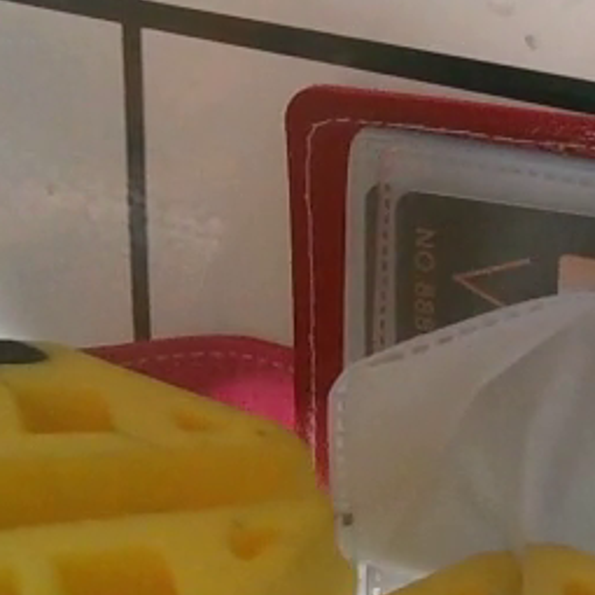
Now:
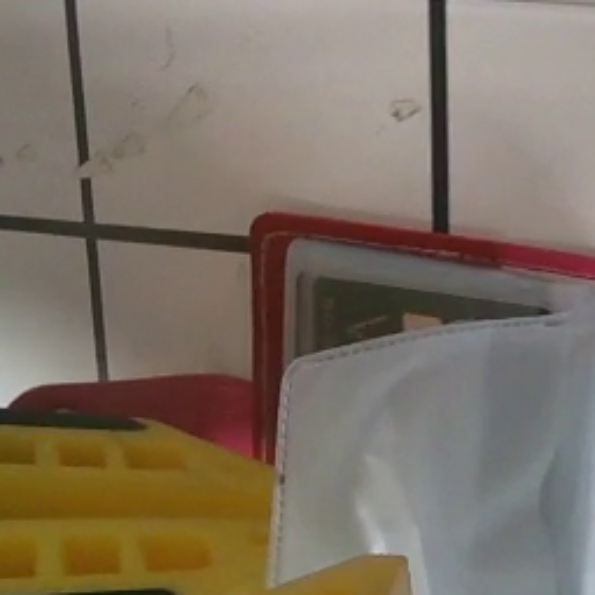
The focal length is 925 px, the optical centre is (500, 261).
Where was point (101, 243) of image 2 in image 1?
[149, 37]
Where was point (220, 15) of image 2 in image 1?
out of view
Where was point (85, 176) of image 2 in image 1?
out of view
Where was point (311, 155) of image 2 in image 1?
out of view
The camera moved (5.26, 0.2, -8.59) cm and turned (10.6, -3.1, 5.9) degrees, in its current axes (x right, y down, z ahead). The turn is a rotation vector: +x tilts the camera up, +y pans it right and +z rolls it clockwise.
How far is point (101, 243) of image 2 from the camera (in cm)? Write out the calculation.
Same point in image 1: (149, 37)
Lens distortion: small
Without the rotation = (149, 37) rotated by (-10.6, 3.1, -5.9) degrees = (201, 247)
Parallax in x = 201 - 101 = 100 px
Pixels from centre = 201 - 500 = -299 px
Depth = (focal length × move right - pixels from centre × move ahead) / parallax = (925 × 5.26 - (-299) × (-8.59)) / 100 = (4865.5 - 2568.41) / 100 = 2297.09 / 100 = 23.0 cm
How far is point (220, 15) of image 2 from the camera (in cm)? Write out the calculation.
Same point in image 1: out of view, so can't triangulate
Depth ≈ 19.8 cm
